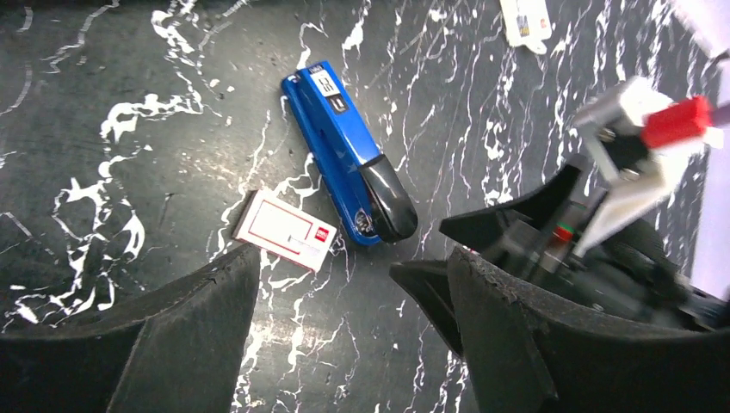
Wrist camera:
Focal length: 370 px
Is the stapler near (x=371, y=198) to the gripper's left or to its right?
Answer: right
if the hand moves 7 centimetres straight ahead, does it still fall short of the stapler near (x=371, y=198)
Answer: yes
